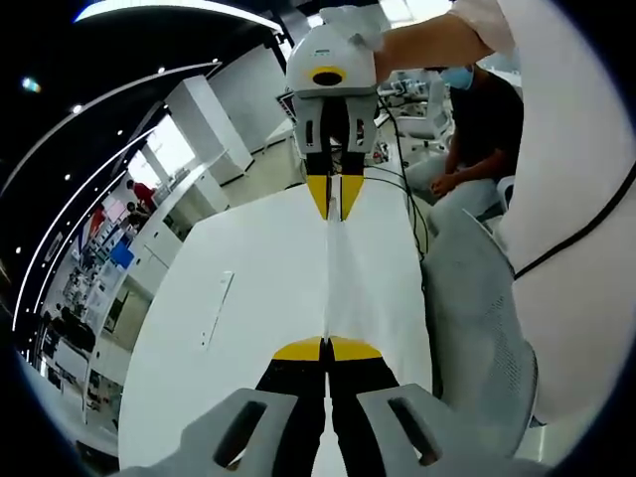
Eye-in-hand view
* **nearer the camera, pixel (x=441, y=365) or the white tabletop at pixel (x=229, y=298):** Pixel (x=441, y=365)
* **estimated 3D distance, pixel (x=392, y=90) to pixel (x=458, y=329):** 156 inches
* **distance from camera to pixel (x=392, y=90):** 114 inches
